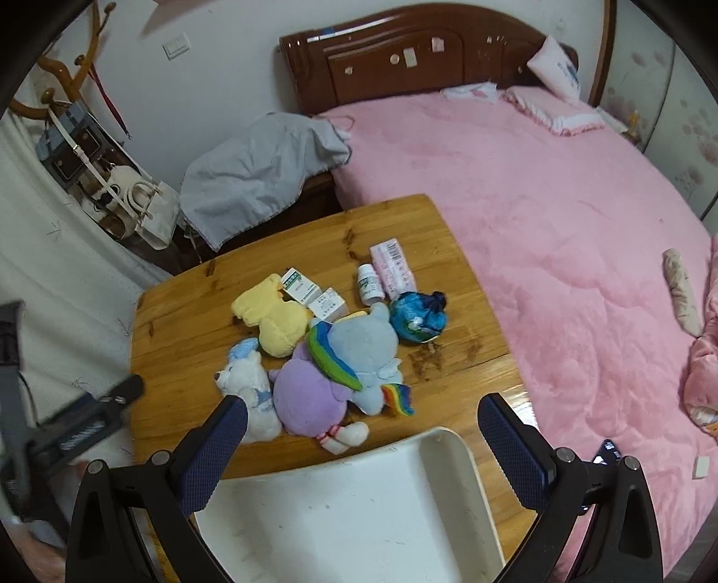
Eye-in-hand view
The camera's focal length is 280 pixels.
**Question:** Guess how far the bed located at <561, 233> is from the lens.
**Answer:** Around 21.5 inches

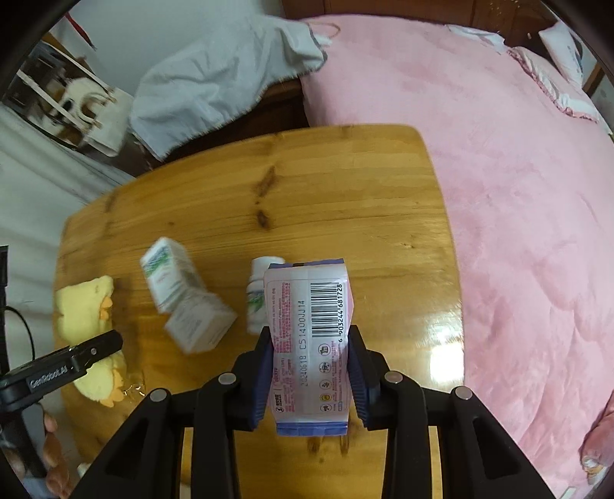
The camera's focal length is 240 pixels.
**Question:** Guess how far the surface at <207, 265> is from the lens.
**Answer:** Around 8.2 inches

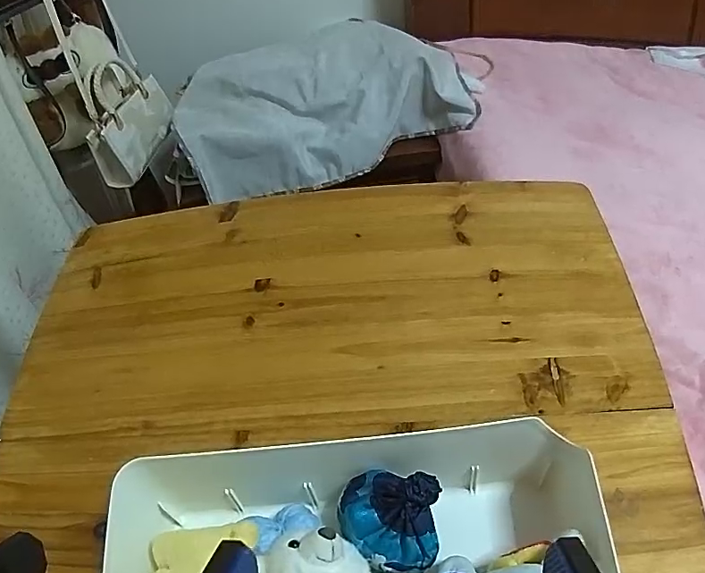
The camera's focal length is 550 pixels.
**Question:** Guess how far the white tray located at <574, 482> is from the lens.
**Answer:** Around 12.6 inches

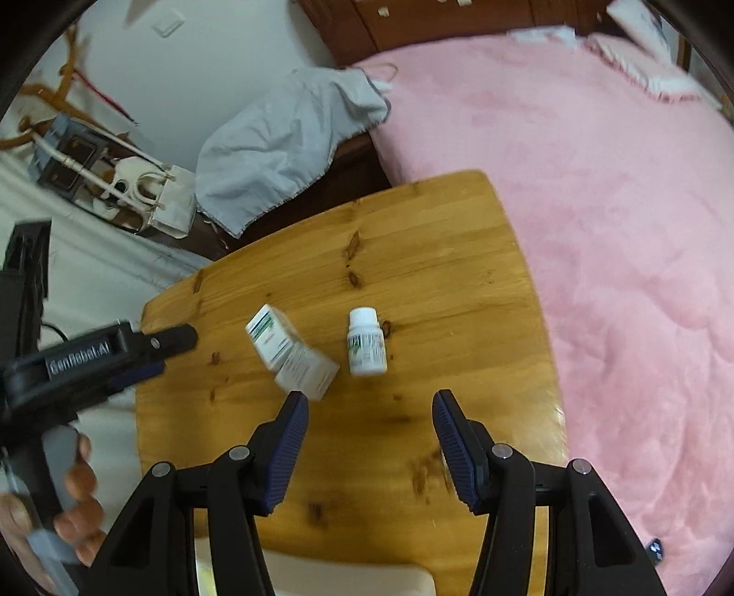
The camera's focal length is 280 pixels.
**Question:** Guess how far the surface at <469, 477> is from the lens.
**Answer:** Around 2.6 inches

